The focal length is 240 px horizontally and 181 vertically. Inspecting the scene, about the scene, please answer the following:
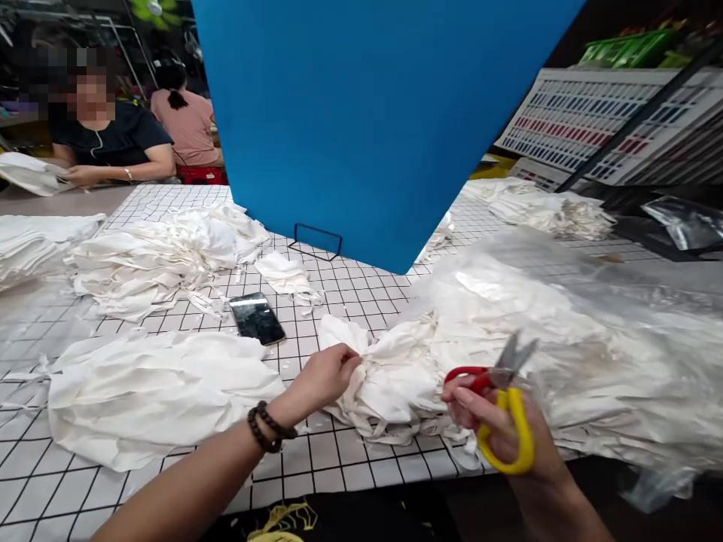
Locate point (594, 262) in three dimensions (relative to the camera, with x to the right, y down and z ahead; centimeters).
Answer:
(70.3, -3.6, 86.5)

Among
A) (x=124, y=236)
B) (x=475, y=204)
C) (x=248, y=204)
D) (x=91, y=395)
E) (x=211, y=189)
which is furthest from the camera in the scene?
(x=475, y=204)

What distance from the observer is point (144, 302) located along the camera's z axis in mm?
425

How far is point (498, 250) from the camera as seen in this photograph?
0.795 m

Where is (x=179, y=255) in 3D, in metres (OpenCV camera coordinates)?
(-0.431, -0.049, 0.496)

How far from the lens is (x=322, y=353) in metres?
0.332

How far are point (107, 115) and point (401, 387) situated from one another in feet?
4.884

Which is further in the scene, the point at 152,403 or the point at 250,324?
the point at 250,324

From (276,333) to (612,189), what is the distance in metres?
1.795

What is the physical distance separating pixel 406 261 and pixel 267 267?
35.5cm

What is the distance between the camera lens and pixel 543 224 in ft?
3.208

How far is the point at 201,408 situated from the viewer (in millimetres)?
295

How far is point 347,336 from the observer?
453mm

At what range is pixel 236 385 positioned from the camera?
341 millimetres

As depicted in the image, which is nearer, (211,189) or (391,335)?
(391,335)

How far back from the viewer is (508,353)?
0.804 feet

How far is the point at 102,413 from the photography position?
265 mm

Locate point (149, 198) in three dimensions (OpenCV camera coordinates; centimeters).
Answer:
(-78.9, -36.1, 76.4)

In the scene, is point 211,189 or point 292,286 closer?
point 292,286

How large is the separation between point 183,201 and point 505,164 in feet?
6.286

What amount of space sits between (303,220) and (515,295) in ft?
1.742

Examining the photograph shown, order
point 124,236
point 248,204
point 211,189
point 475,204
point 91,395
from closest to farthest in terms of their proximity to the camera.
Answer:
point 91,395 → point 124,236 → point 248,204 → point 211,189 → point 475,204

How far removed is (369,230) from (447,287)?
0.249 meters
